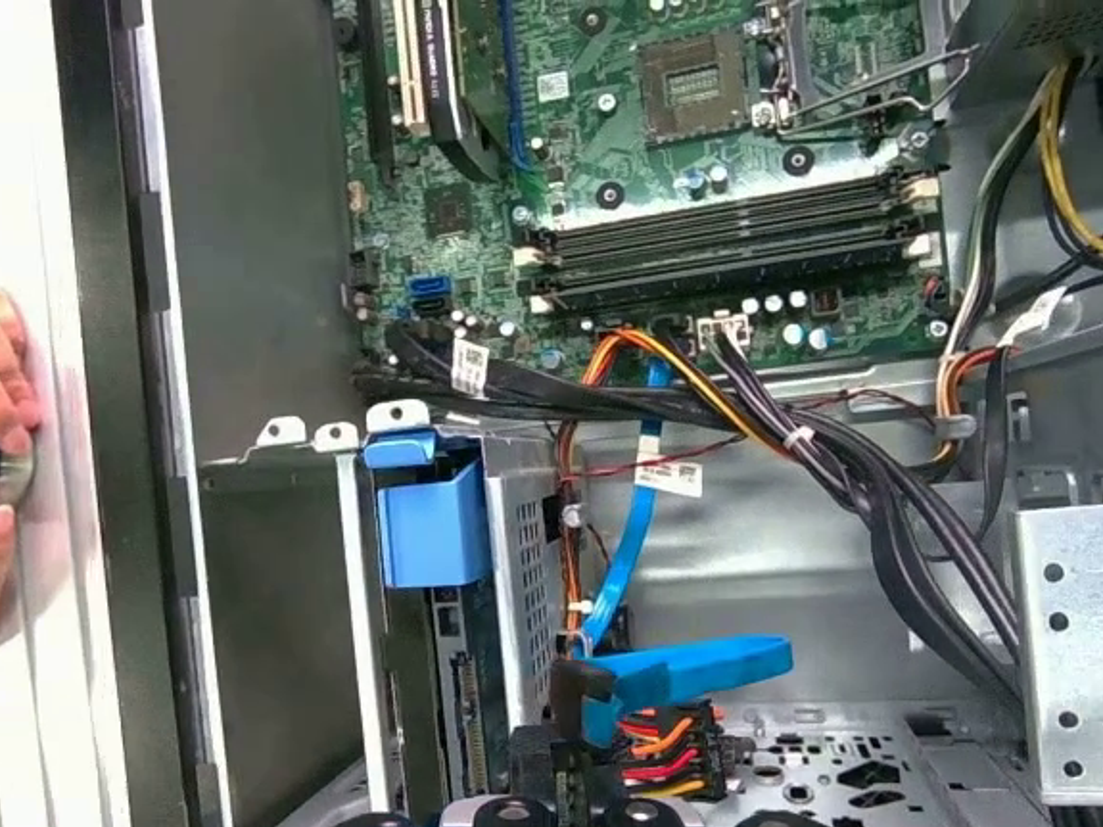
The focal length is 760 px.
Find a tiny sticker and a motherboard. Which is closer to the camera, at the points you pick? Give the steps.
Tiny sticker: at (680, 478), depth ≈ 27.4 cm
Motherboard: at (572, 171), depth ≈ 32.5 cm
Compare the depths: 27.4 < 32.5
Closer: tiny sticker
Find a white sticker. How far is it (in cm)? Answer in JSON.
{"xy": [470, 355], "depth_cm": 26.1}
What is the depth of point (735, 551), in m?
0.328
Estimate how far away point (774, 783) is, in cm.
27.1
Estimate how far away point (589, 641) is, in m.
0.256
